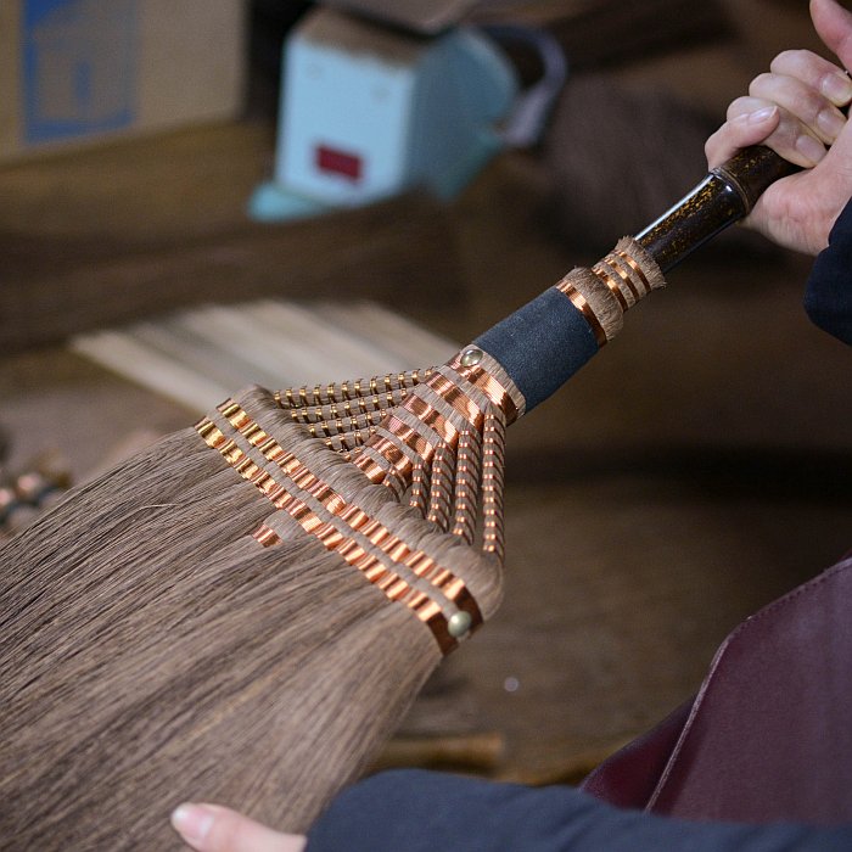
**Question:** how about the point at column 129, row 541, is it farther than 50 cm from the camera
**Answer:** yes

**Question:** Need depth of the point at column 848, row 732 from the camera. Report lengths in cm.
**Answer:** 71.5 cm

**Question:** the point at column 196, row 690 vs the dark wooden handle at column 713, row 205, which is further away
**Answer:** the dark wooden handle at column 713, row 205

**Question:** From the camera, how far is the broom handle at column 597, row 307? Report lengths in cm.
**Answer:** 73.7 cm

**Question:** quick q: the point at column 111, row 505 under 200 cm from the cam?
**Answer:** yes

